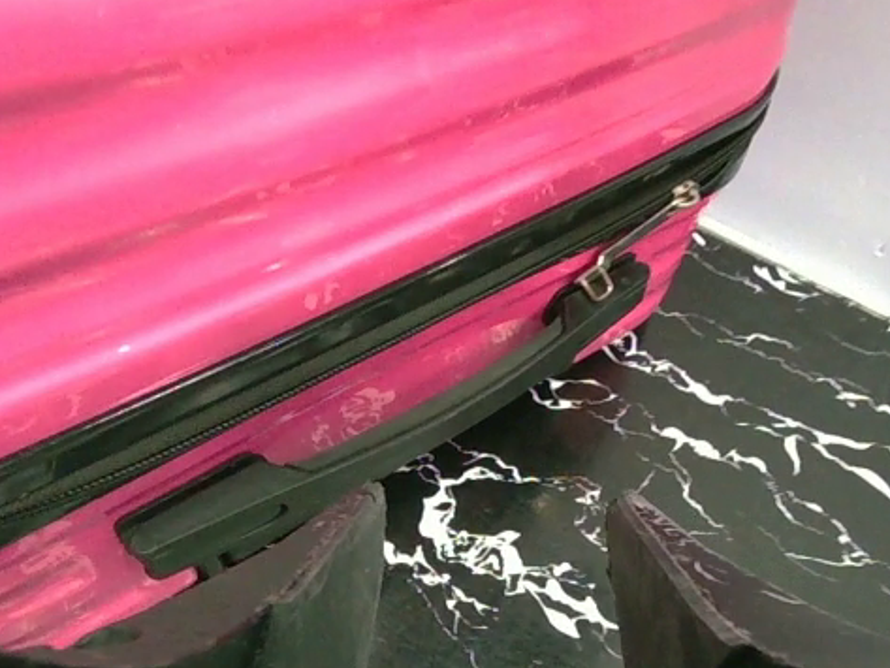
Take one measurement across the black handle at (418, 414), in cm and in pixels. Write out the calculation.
Real size ≈ 21.0 cm
Opposite edges: (142, 560), (644, 295)
Apparent size = √((644 − 142)² + (560 − 295)²) = 568 px
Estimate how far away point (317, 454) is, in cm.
24.3
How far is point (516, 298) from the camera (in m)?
0.259
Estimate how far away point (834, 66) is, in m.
0.420
